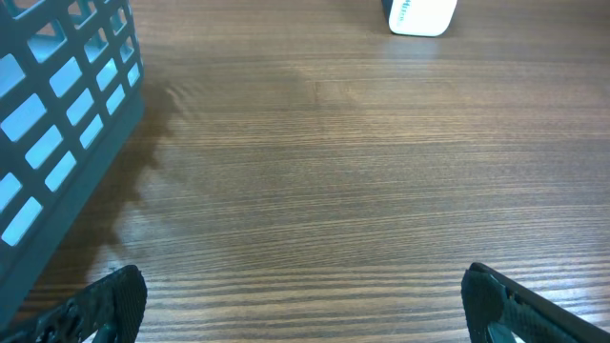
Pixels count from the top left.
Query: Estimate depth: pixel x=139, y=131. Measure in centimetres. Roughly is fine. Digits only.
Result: 29
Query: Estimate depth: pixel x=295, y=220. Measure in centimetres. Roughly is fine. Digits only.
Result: 24
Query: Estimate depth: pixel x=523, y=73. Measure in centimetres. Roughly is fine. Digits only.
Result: 41
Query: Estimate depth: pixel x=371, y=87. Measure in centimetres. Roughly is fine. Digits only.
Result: 36
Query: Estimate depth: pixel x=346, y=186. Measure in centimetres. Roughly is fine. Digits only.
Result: 27
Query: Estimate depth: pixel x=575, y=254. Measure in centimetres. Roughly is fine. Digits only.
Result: 24
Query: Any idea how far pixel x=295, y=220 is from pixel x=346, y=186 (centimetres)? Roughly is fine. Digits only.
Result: 6
